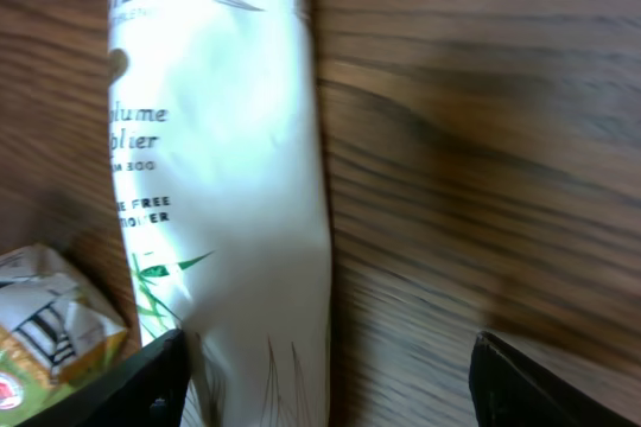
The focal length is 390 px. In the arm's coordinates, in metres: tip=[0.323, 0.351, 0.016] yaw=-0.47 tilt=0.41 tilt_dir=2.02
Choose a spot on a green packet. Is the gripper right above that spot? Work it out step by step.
Green packet: pixel (40, 331)
Spot straight below the gripper: (359, 308)
Offset right in the image: about -0.105 m
Offset up in the image: about -0.013 m
Image right, in the arm's axes = (cos(yaw), sin(yaw)) = (cos(-0.47), sin(-0.47)) = (0.892, -0.453)
Image up, in the arm's axes = (-sin(yaw), cos(yaw)) = (0.453, 0.892)
Move = offset right * image right + offset up * image up = -0.105 * (0.892, -0.453) + (-0.013) * (0.453, 0.892) = (-0.100, 0.036) m
Goal = tip + move = (0.323, 0.351) + (-0.100, 0.036) = (0.223, 0.387) m
Length of the move = sqrt((-0.100)^2 + 0.036^2) = 0.106 m
Lined up (within 0.02 m)? 0.106 >= 0.02, so no
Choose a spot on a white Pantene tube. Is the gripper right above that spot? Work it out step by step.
White Pantene tube: pixel (217, 161)
Spot straight below the gripper: (359, 308)
Offset right in the image: about -0.031 m
Offset up in the image: about 0.046 m
Image right, in the arm's axes = (cos(yaw), sin(yaw)) = (cos(-0.47), sin(-0.47)) = (0.892, -0.453)
Image up, in the arm's axes = (-sin(yaw), cos(yaw)) = (0.453, 0.892)
Move = offset right * image right + offset up * image up = -0.031 * (0.892, -0.453) + 0.046 * (0.453, 0.892) = (-0.007, 0.055) m
Goal = tip + move = (0.323, 0.351) + (-0.007, 0.055) = (0.316, 0.406) m
Length of the move = sqrt((-0.007)^2 + 0.055^2) = 0.055 m
Lined up (within 0.02 m)? 0.055 >= 0.02, so no
